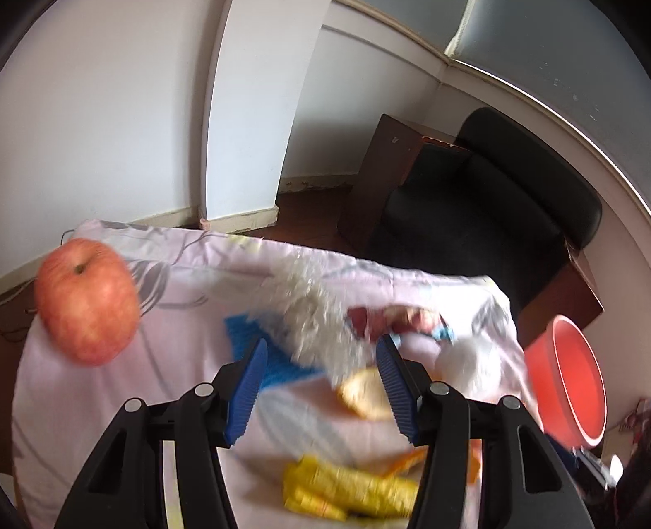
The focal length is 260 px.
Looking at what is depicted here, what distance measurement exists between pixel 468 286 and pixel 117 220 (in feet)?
3.31

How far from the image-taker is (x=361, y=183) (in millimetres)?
906

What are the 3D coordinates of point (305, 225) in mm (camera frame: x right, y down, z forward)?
(-83, -162, 1061)

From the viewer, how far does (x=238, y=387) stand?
78 mm

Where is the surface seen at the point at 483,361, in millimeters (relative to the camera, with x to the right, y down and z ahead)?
(113, 68, 147)

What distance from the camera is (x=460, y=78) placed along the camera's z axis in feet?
3.31

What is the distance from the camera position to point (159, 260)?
17.9 cm

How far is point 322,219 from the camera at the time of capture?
1122 mm

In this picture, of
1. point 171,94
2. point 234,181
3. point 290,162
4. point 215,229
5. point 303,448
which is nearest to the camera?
point 303,448

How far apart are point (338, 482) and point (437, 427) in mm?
89

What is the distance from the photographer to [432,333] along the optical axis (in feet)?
0.51

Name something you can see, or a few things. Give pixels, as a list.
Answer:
- clear wrapper (312, 319)

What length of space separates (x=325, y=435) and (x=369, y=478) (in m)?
0.04

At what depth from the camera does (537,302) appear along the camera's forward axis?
0.51 m

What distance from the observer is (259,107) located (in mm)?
622

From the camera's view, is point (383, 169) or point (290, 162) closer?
point (383, 169)

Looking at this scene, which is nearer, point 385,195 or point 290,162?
point 385,195

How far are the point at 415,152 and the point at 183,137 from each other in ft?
2.37
